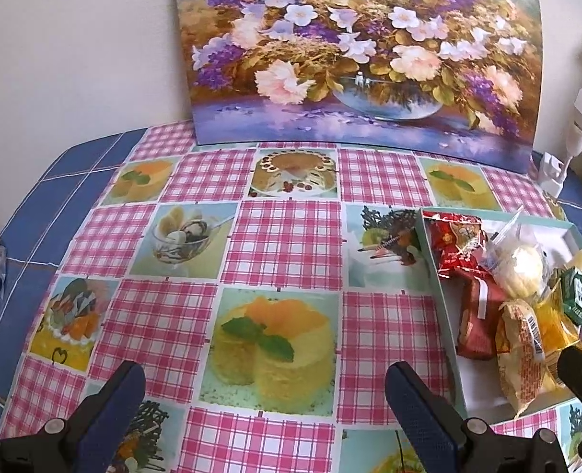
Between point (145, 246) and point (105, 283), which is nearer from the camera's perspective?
point (105, 283)

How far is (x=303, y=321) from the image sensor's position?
0.841 feet

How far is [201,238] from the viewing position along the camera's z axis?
1.086 feet

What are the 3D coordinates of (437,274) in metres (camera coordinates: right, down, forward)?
(0.136, 0.030, 0.247)

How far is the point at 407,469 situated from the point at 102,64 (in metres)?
0.803

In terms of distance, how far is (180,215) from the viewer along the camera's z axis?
14.18 inches

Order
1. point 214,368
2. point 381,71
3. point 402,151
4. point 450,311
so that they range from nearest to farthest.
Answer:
point 214,368, point 450,311, point 381,71, point 402,151

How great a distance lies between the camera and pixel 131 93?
512 mm

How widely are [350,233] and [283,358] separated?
0.508 feet

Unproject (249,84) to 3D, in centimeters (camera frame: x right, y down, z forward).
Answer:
(-5.8, -23.8, 40.9)

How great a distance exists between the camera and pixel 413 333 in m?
0.241

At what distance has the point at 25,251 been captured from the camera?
35.4 cm

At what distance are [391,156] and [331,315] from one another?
278mm

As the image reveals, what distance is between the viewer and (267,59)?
0.383 metres

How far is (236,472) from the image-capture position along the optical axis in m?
0.168

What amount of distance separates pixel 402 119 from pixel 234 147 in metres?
0.269

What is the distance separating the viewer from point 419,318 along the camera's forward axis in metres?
0.250

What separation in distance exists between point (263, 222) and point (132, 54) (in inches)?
18.74

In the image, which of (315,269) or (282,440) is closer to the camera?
(282,440)

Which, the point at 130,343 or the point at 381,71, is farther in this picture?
the point at 381,71

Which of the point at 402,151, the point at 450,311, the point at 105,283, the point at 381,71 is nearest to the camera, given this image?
the point at 450,311

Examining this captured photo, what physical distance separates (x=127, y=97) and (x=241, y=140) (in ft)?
1.026

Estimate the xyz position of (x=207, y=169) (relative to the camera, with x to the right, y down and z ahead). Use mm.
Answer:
(-122, -104, 422)
